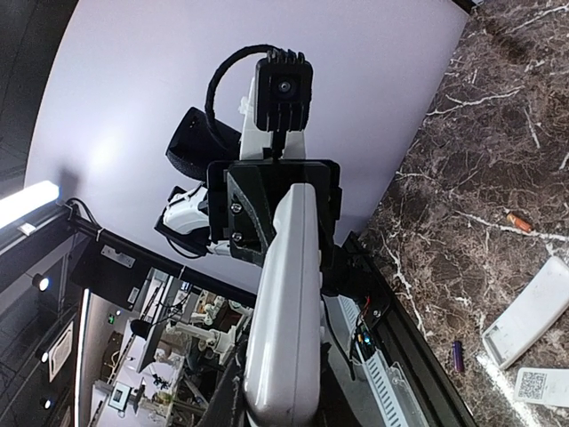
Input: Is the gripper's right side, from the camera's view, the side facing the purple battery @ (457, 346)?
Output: yes
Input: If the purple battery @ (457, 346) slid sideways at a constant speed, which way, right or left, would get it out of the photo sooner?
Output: right
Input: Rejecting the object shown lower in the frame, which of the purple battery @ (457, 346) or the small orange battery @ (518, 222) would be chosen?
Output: the small orange battery
